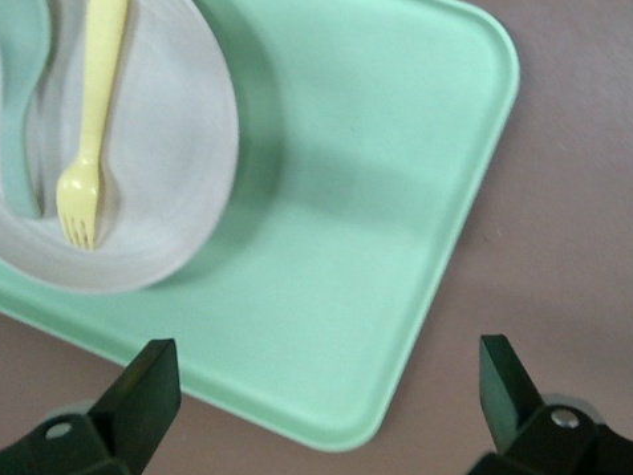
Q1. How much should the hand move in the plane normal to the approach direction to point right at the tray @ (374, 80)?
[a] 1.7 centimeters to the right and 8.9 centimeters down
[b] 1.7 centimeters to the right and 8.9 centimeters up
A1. b

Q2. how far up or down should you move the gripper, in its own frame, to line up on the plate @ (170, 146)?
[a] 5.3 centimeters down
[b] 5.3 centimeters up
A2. b

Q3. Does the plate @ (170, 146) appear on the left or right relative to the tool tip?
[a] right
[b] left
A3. b

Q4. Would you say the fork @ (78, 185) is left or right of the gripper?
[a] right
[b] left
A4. b

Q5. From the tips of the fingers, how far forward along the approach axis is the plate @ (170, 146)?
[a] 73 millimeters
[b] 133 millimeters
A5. b

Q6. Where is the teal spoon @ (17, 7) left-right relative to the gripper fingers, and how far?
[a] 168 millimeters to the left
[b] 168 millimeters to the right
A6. a

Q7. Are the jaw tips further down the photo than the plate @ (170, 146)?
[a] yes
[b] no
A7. a

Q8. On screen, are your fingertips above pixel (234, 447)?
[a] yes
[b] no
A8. a

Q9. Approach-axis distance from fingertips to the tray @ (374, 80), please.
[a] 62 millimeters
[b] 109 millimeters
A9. b

